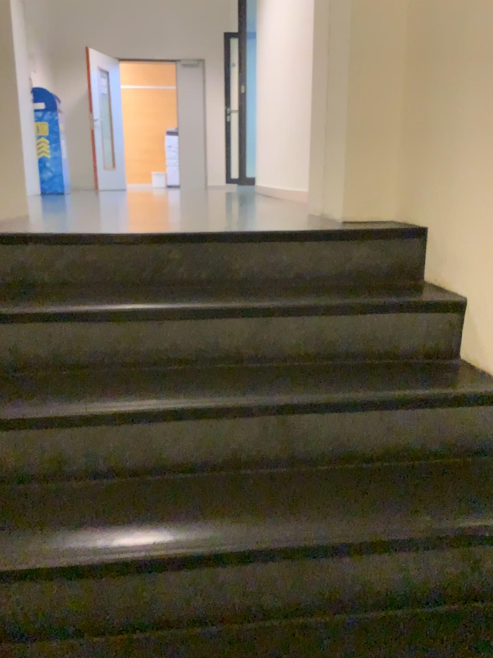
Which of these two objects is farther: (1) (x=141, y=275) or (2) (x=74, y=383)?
(1) (x=141, y=275)

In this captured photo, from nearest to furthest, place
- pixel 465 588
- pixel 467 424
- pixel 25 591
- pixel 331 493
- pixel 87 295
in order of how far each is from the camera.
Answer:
pixel 25 591 < pixel 465 588 < pixel 331 493 < pixel 467 424 < pixel 87 295

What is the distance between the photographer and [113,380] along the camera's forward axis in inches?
55.4

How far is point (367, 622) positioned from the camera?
1.04 meters

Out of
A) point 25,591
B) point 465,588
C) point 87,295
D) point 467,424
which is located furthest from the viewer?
point 87,295

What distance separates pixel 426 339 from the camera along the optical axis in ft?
4.99

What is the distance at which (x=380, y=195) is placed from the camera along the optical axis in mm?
1935

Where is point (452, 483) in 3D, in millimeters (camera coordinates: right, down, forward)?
(464, 362, 1238)

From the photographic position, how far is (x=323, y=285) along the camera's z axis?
1.70 m

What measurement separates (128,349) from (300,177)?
282cm

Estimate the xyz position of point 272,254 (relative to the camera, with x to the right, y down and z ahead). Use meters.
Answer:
(0.08, -0.21, 1.72)

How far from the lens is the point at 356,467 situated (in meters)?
1.28

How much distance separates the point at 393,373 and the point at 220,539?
69 centimetres

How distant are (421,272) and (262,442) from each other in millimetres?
829

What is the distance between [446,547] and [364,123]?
4.69 feet

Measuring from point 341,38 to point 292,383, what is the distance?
4.18 feet

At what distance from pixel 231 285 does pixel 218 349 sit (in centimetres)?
26

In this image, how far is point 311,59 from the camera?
343cm

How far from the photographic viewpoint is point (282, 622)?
1.04m

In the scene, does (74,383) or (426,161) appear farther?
(426,161)

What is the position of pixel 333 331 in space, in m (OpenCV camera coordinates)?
(0.24, 0.03, 1.49)

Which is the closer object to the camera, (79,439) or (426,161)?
(79,439)

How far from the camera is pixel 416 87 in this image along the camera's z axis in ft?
5.69
